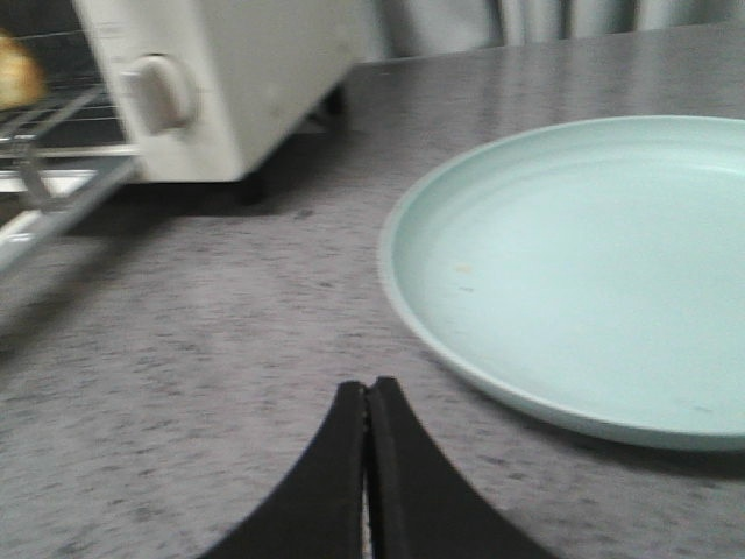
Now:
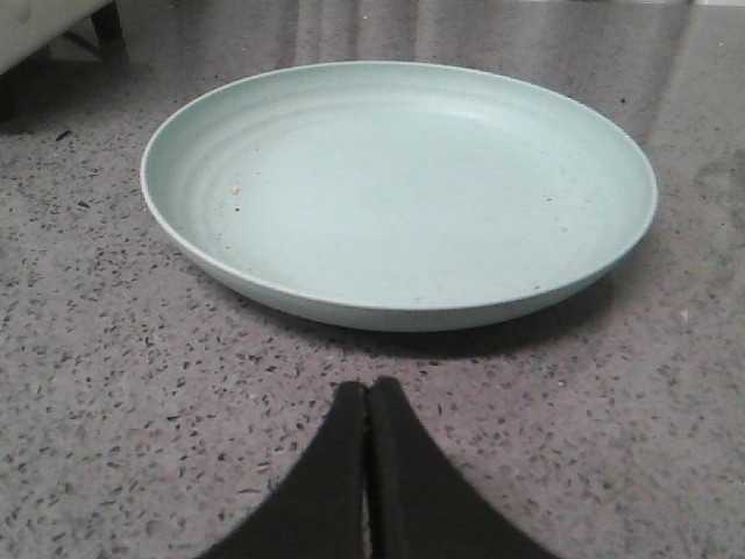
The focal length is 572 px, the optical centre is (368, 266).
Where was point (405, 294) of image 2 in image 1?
[666, 396]
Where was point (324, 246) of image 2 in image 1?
[562, 333]
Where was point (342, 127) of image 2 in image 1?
[569, 191]
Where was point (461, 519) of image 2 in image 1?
on the gripper
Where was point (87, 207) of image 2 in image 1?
[330, 288]
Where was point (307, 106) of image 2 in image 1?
[530, 172]
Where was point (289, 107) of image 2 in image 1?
[510, 175]
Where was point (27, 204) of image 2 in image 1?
[279, 285]
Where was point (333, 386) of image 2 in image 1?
[589, 504]
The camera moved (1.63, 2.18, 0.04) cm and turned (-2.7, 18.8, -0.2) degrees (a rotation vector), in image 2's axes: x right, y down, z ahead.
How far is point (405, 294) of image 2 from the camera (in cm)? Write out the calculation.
Match in image 1: (666, 396)
Lens distortion: small
With the camera's turn undone = (666, 396) rotated by (2.7, -18.8, 0.2) degrees = (454, 357)
Parallax in y = 357 − 294 = 63 px
Pixels from centre = 357 − 266 = 91 px
Depth = (focal length × move down − pixels from centre × move ahead) / parallax = (572 × 2.18 − 91 × 0.04) / 63 = (1246.96 − 3.64) / 63 = 1243.32 / 63 = 19.7 cm
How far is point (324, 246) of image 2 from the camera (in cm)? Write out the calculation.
Match in image 1: (562, 333)
Lens distortion: small
With the camera's turn undone = (562, 333) rotated by (2.7, -18.8, 0.2) degrees = (367, 303)
Parallax in y = 303 − 246 = 57 px
Pixels from centre = 303 − 266 = 37 px
Depth = (focal length × move down − pixels from centre × move ahead) / parallax = (572 × 2.18 − 37 × 0.04) / 57 = (1246.96 − 1.48) / 57 = 1245.48 / 57 = 21.9 cm
